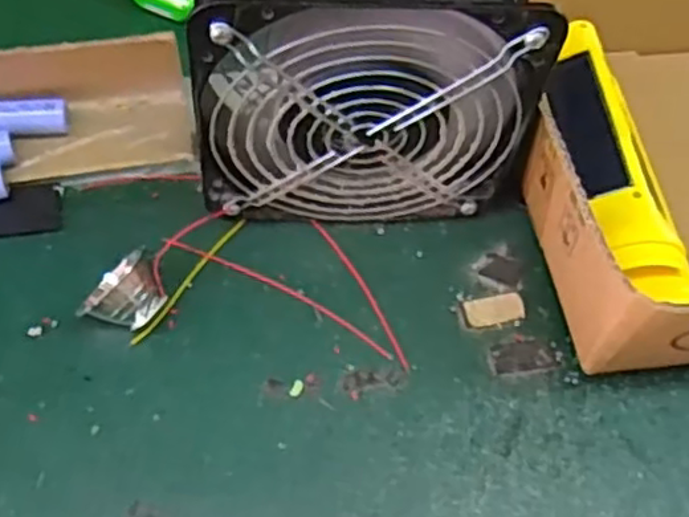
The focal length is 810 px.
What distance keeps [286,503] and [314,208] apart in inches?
5.65

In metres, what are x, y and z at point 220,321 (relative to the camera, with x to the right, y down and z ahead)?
(-0.061, 0.031, 0.395)

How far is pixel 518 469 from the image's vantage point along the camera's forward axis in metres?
0.37

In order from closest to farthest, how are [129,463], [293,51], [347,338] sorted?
1. [293,51]
2. [129,463]
3. [347,338]

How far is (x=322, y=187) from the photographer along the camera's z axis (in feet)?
1.29

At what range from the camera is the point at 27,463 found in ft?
1.17

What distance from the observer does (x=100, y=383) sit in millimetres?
375

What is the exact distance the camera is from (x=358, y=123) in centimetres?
35.4

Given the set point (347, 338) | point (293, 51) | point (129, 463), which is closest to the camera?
point (293, 51)

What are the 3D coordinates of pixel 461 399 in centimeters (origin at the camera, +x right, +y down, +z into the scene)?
(5.6, 6.7, 38.6)

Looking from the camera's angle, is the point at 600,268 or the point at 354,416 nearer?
the point at 600,268

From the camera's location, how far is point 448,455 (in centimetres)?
37.3

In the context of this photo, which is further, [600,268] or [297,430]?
[297,430]

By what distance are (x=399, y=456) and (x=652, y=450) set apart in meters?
0.12

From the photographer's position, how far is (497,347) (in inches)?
15.71

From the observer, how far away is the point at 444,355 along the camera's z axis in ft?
1.30

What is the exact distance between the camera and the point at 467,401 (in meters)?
0.39

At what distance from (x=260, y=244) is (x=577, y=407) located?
0.576 ft

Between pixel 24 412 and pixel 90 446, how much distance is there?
0.114ft

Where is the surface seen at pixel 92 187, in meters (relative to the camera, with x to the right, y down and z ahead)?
(-0.135, -0.038, 0.429)

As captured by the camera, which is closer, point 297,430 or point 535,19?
point 535,19

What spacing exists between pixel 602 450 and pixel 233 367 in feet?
0.58

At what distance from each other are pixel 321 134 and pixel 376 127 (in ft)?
0.08
